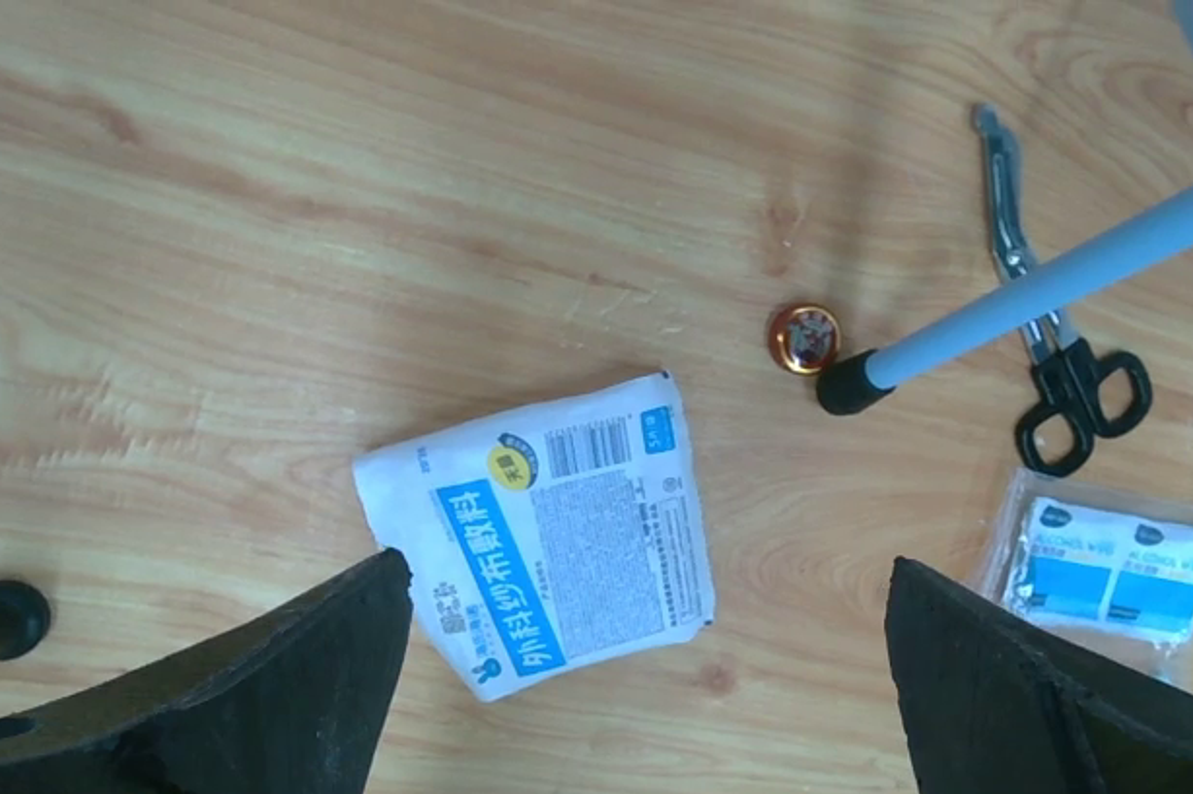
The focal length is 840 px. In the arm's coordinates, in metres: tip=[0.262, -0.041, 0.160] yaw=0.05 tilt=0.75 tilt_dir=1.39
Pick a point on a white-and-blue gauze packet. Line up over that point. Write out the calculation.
White-and-blue gauze packet: at (543, 527)
Spot straight below the gripper: (557, 457)
Gap right in the picture ≈ -0.005 m
Gap up in the picture ≈ -0.024 m
Picture right, in the arm's axes = (cos(yaw), sin(yaw)) = (cos(0.05), sin(0.05)) = (0.999, 0.050)
Picture up, in the arm's axes = (-sin(yaw), cos(yaw)) = (-0.050, 0.999)
Move = gap right × picture right + gap up × picture up = -0.005 × (0.999, 0.050) + (-0.024) × (-0.050, 0.999) = (-0.004, -0.024) m
Goal = tip + move = (0.262, -0.041) + (-0.004, -0.024) = (0.258, -0.065) m
Distance to move = √((-0.004)² + (-0.024)²) = 0.024 m
Lined up before moving (within 0.02 m)? 0.024 ≥ 0.02, so no
